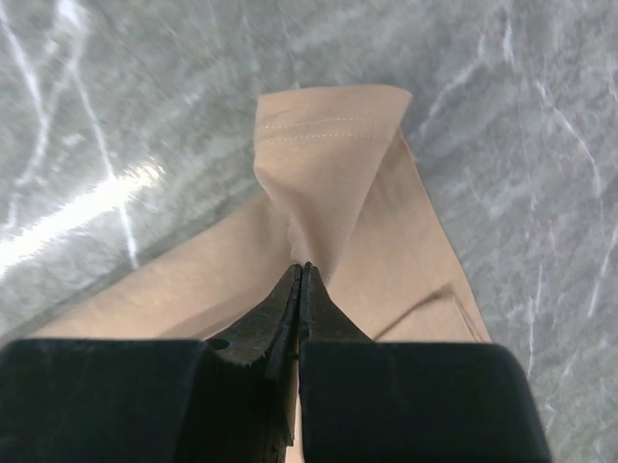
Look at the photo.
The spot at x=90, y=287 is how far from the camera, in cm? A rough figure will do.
19 centimeters
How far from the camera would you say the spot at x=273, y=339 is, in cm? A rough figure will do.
8 centimeters
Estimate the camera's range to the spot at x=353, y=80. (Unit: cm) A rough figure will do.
19 centimeters
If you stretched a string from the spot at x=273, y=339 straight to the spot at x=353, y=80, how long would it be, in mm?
154 millimeters
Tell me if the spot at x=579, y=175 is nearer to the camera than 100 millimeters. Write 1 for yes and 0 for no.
0
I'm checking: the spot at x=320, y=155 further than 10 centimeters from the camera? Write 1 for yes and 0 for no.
1
